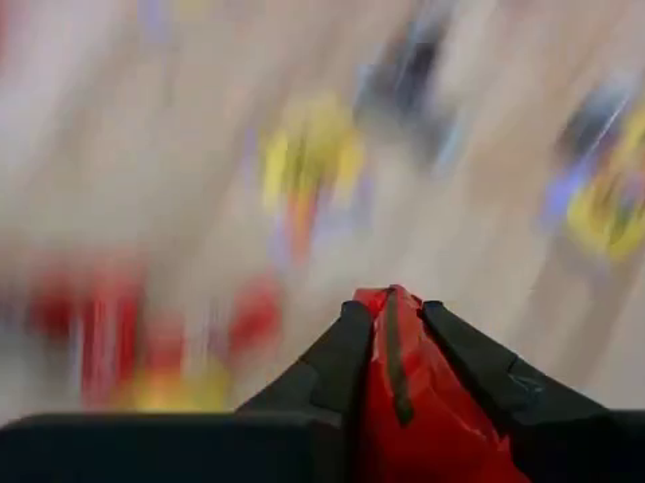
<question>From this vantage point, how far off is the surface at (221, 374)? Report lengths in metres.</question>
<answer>Approximately 0.297m</answer>
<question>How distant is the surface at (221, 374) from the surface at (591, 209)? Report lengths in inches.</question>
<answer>Approximately 11.8in</answer>
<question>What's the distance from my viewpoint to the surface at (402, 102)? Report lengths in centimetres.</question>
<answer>Approximately 32.1cm</answer>
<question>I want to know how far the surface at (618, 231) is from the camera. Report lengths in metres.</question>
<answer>Approximately 0.322m</answer>
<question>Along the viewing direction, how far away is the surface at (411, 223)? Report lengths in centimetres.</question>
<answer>Approximately 31.5cm</answer>
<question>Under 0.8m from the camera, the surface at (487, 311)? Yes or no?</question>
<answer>Yes</answer>
